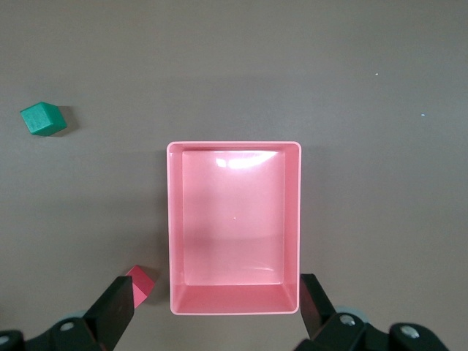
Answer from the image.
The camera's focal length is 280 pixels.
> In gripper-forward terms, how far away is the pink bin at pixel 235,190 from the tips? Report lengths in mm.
Approximately 441 millimeters.
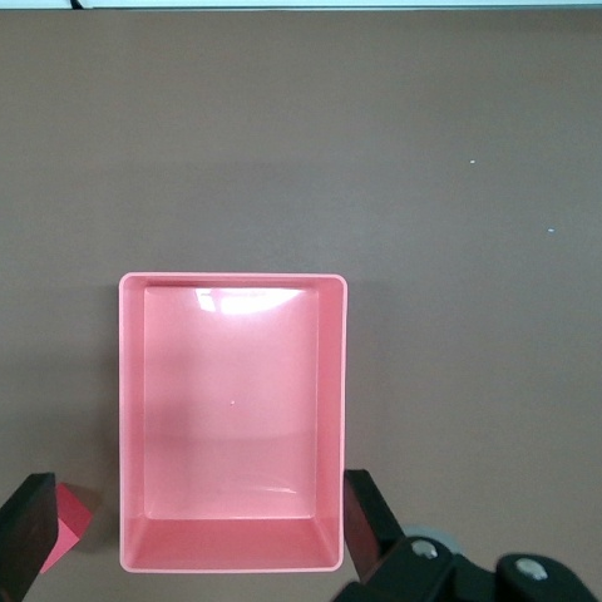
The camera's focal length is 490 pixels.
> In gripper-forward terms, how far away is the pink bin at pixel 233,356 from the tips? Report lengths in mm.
Approximately 439 millimeters.
